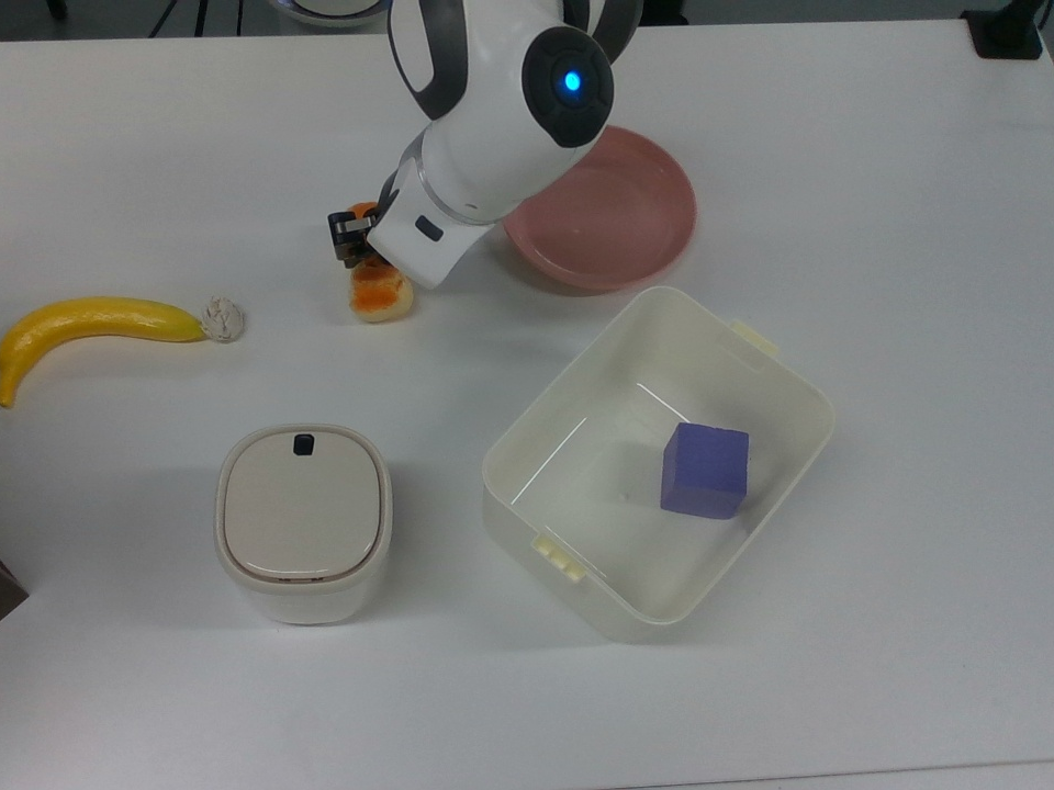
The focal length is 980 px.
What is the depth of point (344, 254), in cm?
85.4
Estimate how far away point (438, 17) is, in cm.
62.3
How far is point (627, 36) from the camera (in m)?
0.69
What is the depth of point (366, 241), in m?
0.85
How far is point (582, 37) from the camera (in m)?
0.60
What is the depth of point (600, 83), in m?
0.61
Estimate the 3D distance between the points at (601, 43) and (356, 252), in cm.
28.6
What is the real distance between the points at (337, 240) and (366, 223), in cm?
2.8
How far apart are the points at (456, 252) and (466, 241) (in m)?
0.01
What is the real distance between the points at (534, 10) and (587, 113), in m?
0.07
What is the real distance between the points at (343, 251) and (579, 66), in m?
0.31
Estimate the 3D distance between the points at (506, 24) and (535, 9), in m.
0.02
